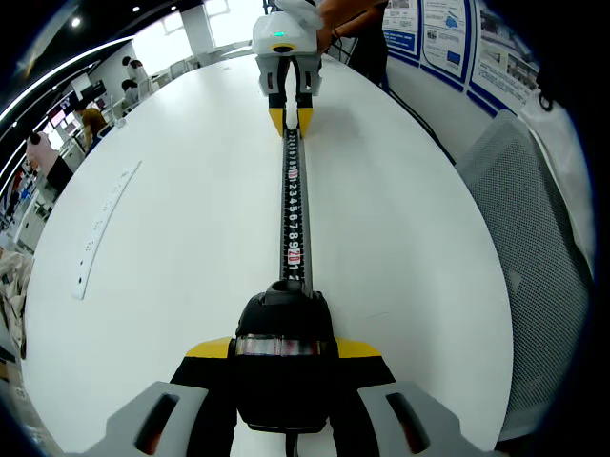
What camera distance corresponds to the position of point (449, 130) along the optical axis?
1220 mm

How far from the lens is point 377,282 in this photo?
0.531ft

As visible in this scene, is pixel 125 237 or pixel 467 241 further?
pixel 125 237

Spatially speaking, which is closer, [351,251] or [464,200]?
[351,251]

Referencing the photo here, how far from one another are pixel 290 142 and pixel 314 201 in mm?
101

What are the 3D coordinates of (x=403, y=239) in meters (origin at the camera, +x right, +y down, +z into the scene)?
(0.109, -0.001, 0.180)

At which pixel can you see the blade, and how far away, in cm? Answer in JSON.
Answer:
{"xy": [293, 214], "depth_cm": 19.2}

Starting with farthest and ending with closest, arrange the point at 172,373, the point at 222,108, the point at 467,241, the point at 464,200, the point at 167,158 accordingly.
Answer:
the point at 222,108 > the point at 167,158 > the point at 464,200 > the point at 467,241 > the point at 172,373

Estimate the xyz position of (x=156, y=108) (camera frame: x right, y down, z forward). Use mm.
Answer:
(-544, -529, 537)

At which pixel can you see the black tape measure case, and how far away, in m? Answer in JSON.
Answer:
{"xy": [285, 353], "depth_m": 0.069}

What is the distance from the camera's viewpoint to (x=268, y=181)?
23.0cm

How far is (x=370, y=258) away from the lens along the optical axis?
0.173 meters

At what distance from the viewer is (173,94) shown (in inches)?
23.80

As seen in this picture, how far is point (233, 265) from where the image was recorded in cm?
17.9

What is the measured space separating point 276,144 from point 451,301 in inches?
11.49

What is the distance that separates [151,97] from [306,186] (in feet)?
4.204

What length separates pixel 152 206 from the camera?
0.761ft

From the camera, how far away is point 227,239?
0.194 m

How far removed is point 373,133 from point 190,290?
0.332 metres
